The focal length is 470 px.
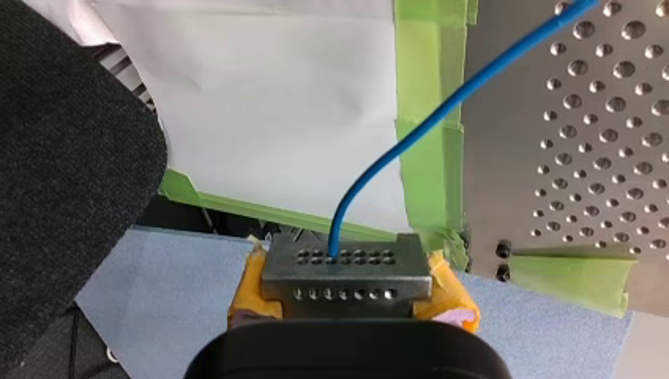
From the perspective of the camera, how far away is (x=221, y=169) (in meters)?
0.45

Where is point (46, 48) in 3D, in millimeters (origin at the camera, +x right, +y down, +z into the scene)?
(-243, -130, 399)

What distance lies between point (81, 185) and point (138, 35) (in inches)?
5.31

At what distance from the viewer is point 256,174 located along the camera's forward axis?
0.43m

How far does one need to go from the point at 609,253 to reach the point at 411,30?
7.87 inches

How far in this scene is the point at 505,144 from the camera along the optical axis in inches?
11.41

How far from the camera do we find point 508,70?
25.3 centimetres

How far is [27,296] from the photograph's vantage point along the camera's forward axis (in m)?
0.38

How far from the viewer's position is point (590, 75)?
23.7 centimetres

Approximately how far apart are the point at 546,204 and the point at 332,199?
17.1 centimetres

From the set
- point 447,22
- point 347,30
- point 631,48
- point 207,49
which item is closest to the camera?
point 631,48

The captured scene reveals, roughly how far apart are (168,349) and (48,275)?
0.31m

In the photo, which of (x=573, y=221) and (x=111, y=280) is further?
(x=111, y=280)

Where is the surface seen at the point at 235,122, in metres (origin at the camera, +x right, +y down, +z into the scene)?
(-0.084, -0.067, 0.395)

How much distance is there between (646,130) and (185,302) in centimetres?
49.2

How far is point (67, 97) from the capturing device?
15.90 inches

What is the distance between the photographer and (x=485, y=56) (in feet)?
0.83

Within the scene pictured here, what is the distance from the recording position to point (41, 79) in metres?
0.39

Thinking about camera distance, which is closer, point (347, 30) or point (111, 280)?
point (347, 30)

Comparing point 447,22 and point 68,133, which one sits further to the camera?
point 68,133

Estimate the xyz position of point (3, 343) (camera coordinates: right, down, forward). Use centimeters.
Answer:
(-25.3, 10.7, 36.1)

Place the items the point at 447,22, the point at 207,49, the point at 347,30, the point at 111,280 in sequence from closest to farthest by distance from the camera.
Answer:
the point at 447,22 < the point at 347,30 < the point at 207,49 < the point at 111,280

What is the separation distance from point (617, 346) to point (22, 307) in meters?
0.49
